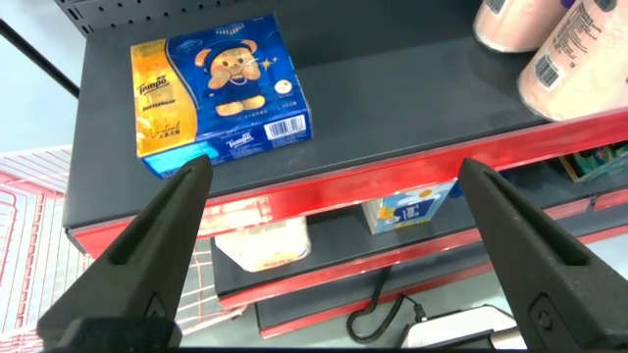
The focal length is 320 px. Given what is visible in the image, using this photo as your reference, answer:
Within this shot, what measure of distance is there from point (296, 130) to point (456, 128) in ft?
0.549

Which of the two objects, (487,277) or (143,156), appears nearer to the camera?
(143,156)

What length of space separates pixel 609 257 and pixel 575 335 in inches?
59.58

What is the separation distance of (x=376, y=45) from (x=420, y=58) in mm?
55

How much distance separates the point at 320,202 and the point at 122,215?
7.70 inches

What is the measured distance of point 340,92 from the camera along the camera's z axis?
14.07 inches

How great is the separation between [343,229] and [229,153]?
45.6 cm

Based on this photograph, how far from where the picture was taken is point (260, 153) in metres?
0.328

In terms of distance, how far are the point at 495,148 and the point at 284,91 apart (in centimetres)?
22.8

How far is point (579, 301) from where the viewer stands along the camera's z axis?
0.069 meters

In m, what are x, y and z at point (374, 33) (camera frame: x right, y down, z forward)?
(0.078, -0.179, 0.398)

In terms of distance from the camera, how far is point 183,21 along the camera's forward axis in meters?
0.426

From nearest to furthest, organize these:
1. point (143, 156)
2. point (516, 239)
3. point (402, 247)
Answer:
1. point (516, 239)
2. point (143, 156)
3. point (402, 247)

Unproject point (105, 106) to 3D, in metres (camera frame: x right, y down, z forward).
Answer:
(-0.234, -0.081, 0.363)

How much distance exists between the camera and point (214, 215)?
0.319 m

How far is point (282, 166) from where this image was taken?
0.322 m

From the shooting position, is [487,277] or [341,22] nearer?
[341,22]

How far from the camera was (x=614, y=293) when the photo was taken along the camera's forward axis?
0.070 m

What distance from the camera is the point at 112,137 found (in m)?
0.346

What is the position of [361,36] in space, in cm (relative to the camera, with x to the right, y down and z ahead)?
(6.2, -17.4, 39.6)

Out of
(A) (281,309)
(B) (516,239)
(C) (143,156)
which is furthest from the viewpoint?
(A) (281,309)

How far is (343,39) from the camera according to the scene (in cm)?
39.4
